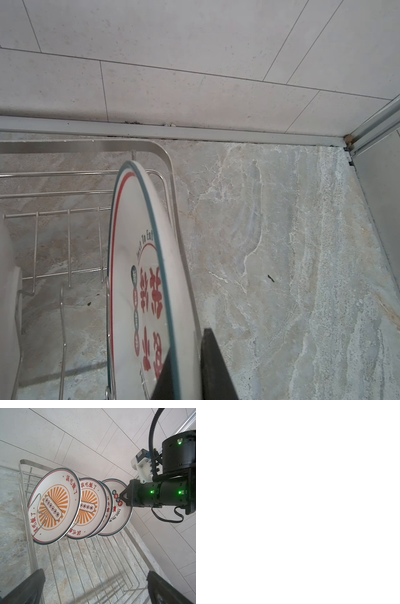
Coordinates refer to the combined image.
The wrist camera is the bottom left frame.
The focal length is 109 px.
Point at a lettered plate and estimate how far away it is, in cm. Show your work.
Location: (117, 518)
Opposite edges: (114, 534), (118, 479)
Size in pixels = sqrt((118 - 114)**2 + (534 - 479)**2) = 55 px
True size ~ 18.3 cm
Distance from the camera = focal length * true size / size in pixels = 109 * 18.3 / 55 = 36.3 cm
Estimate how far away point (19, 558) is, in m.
0.246
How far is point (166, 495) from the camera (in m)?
0.232
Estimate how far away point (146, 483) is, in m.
0.286
